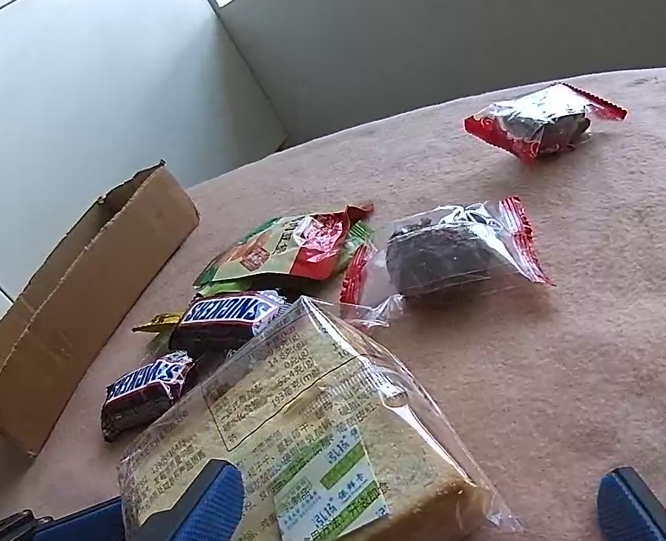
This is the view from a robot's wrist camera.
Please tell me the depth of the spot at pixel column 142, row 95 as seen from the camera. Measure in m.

That's 0.635m.

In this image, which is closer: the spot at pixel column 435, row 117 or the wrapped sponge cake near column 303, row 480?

It looks like the wrapped sponge cake near column 303, row 480 is nearer.

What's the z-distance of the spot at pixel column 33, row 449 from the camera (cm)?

Maybe 26.7cm.

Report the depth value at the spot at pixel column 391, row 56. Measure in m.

0.735m from the camera.

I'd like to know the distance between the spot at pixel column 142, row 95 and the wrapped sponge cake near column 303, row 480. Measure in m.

About 0.688m apart.

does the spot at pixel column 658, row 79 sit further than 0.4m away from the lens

no

